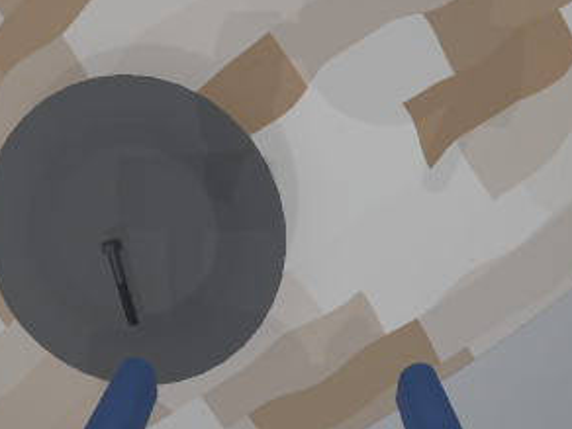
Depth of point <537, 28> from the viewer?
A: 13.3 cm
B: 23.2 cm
B
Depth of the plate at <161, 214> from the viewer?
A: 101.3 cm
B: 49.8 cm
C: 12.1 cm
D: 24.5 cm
D
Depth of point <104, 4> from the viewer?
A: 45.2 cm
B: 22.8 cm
B
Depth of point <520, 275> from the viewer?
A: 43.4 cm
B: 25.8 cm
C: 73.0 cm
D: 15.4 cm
B
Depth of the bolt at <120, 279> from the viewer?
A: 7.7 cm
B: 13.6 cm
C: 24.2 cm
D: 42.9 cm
C
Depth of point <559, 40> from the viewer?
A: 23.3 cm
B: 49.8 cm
A
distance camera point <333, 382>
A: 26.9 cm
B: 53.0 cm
A
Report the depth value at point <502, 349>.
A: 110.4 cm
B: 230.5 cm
A
